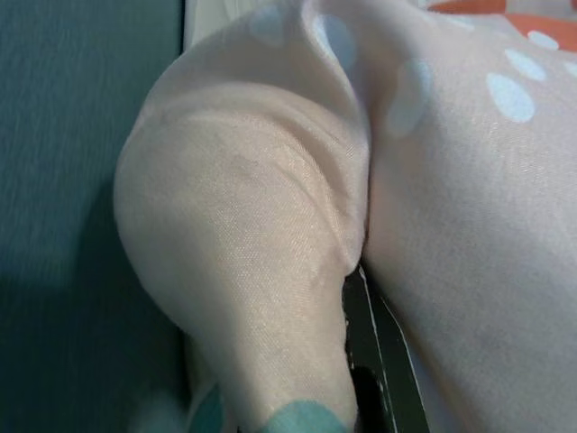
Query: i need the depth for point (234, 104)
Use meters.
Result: 0.09 m or so.
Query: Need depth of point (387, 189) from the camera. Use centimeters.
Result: Looks like 9 cm.
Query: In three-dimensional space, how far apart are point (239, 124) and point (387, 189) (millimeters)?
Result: Roughly 37 mm.
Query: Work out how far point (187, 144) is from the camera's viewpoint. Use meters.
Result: Estimated at 0.08 m.
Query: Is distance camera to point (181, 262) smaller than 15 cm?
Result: Yes
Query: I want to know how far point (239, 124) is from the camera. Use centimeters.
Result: I'd estimate 8 cm.
